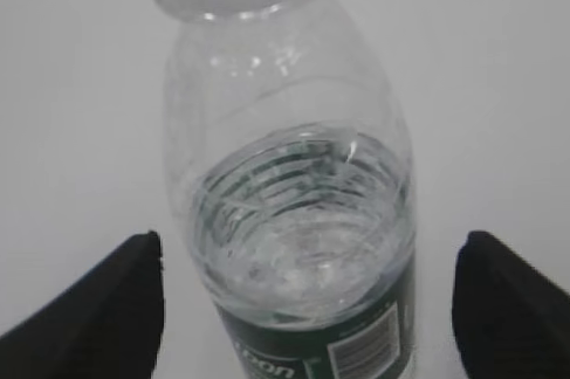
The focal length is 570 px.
Query: After a 100 millimeters push forward along its pointing axis, is the end effector still shy of the bottle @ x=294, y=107?
Options: No | Yes
Result: Yes
Query: Give the lateral move that would center the gripper on the bottle. Use mm.
Result: left: 2 millimeters
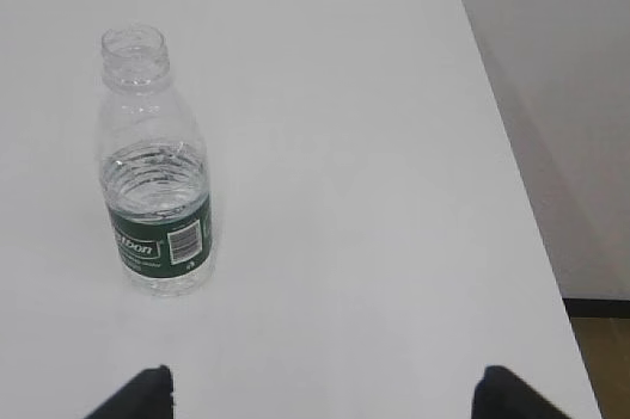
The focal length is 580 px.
Query: After a 150 millimeters push forward along its pointing axis, is the end effector still shy of the bottle?
Options: No | Yes
Result: Yes
Query: Give the lateral move that would center the gripper on the bottle.
Options: left: 82 millimeters | right: 82 millimeters
Result: left: 82 millimeters
